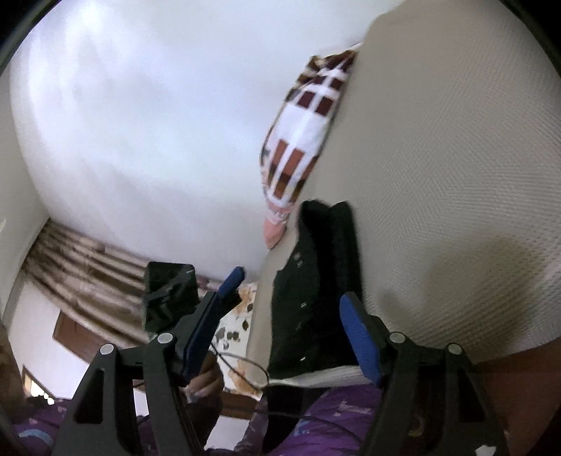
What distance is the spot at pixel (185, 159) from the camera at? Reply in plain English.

From where the picture was taken, the spot at pixel (185, 159) is about 793 mm away.

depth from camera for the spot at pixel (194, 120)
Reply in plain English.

The camera sees the spot at pixel (194, 120) at a depth of 664 mm.

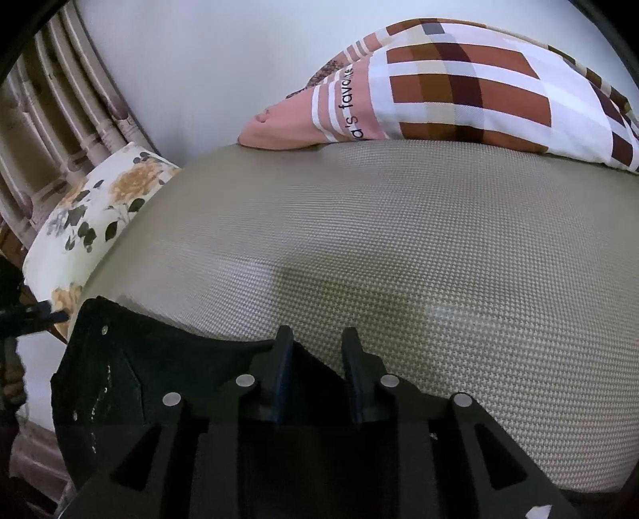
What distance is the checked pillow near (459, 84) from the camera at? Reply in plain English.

From where the picture was taken, the checked pillow near (459, 84) is about 151 mm away.

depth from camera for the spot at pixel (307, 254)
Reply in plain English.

The camera sees the spot at pixel (307, 254) at a depth of 184 mm.

